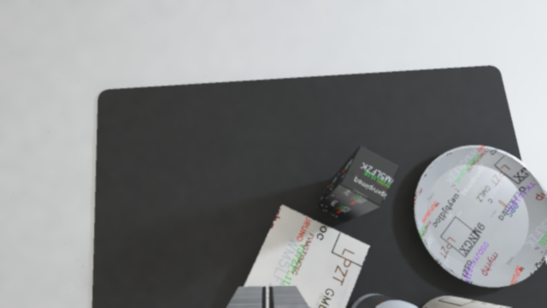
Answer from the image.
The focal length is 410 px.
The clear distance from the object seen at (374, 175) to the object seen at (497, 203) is 0.051 meters.
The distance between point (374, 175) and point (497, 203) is 0.203 meters.
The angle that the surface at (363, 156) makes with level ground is 0°.
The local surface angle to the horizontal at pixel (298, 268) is 0°.
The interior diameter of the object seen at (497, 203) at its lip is 0.136 meters.
